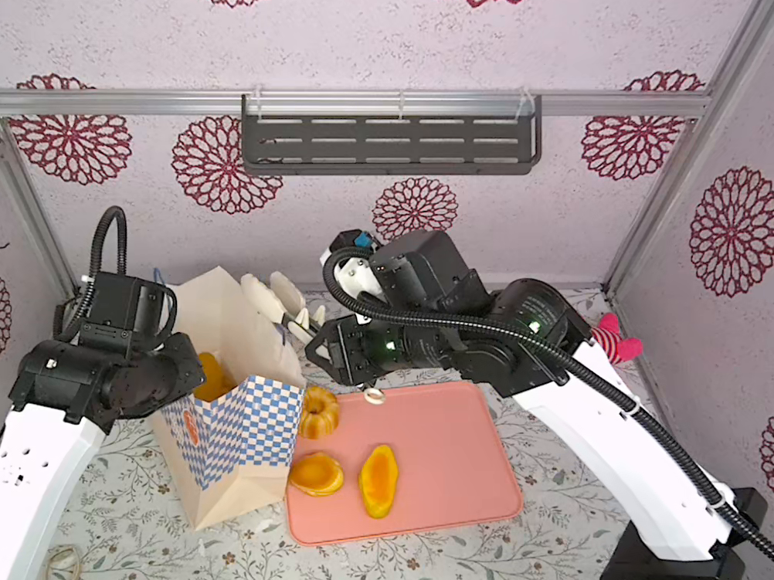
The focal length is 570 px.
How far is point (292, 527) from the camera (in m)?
0.898
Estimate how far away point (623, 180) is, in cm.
109.2
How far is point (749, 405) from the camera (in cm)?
90.8
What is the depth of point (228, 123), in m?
0.997
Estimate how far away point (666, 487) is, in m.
0.426
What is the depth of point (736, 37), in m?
0.878
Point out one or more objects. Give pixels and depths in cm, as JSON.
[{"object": "round yellow tart bread", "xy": [317, 474], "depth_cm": 90.7}, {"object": "beige rubber band loop", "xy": [49, 557], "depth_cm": 85.8}]
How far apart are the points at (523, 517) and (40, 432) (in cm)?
74.6
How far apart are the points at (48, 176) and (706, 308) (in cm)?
120.5
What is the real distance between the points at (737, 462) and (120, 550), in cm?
98.7
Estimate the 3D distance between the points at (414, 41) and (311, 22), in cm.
16.1
